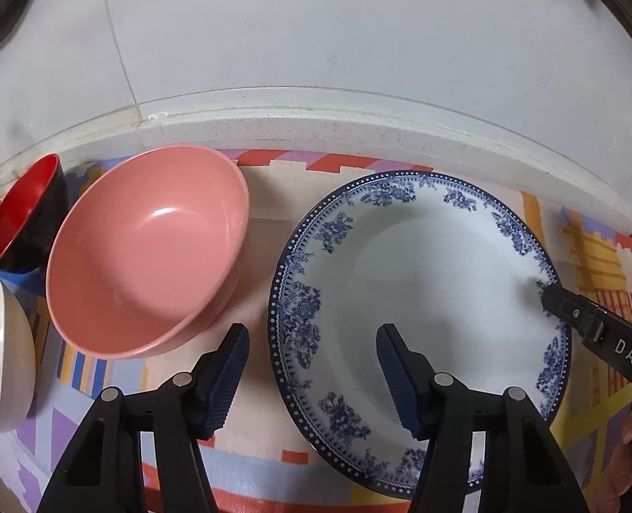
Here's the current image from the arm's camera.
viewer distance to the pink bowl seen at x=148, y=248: 6 inches
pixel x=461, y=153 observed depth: 7 inches
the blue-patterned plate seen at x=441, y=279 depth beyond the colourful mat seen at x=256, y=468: 2 inches
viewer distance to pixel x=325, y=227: 6 inches
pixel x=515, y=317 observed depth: 6 inches
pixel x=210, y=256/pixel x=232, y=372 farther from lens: pixel x=210, y=256
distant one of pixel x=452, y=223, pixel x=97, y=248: pixel x=452, y=223
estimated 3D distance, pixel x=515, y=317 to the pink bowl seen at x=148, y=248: 10 inches
